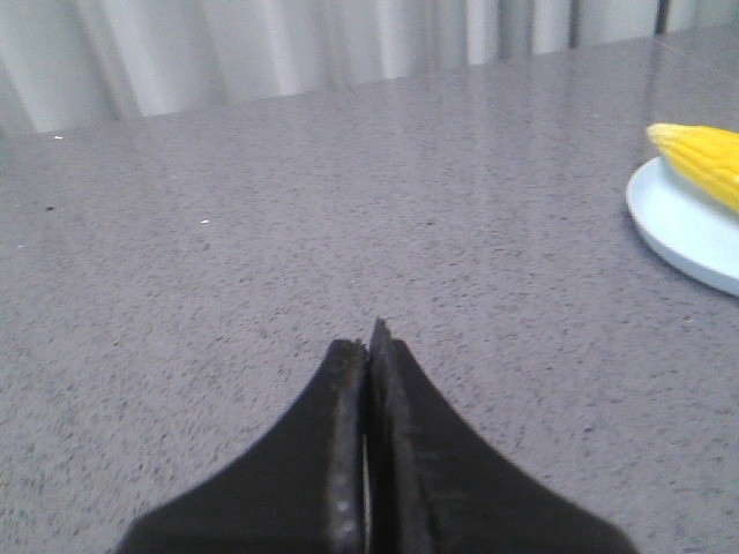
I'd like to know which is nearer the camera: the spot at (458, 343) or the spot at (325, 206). The spot at (458, 343)
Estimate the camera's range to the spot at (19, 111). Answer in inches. 27.1 inches
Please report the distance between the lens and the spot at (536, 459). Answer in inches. 10.3 inches
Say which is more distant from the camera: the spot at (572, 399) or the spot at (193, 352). The spot at (193, 352)
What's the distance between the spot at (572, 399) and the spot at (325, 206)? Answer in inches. 10.2 inches
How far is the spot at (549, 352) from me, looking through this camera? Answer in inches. 12.4 inches
